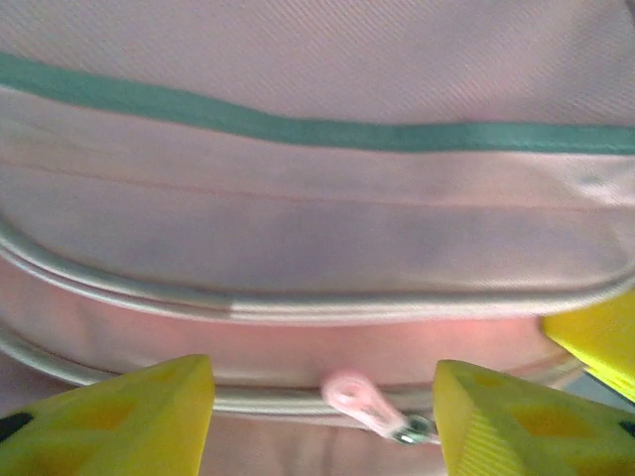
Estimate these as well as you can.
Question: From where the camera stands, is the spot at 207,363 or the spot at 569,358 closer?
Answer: spot at 207,363

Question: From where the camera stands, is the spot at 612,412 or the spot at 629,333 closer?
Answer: spot at 612,412

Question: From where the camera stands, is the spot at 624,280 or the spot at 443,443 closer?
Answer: spot at 443,443

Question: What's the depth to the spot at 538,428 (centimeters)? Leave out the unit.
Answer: 7

